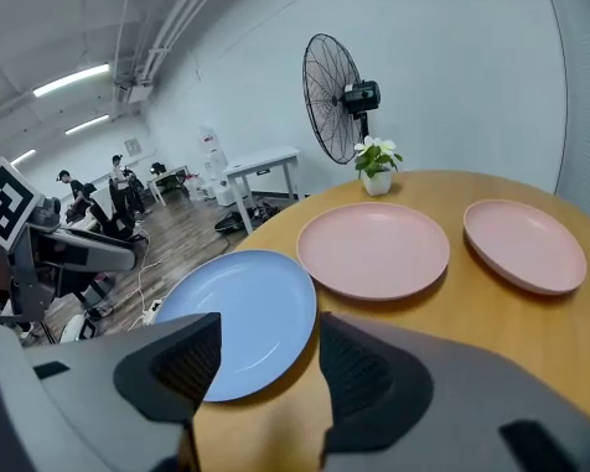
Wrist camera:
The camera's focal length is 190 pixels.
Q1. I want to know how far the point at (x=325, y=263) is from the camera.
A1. 31.2 centimeters

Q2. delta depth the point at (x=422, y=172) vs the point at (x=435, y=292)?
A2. 33.8 centimeters

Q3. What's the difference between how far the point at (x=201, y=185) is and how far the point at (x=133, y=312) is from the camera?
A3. 216.2 centimeters

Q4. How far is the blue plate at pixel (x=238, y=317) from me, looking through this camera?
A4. 25.1 centimeters

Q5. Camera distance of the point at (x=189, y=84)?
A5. 227.0 centimeters

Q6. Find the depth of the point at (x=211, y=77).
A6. 197.5 centimeters

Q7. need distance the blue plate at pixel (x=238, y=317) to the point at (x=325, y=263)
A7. 16.0 centimeters

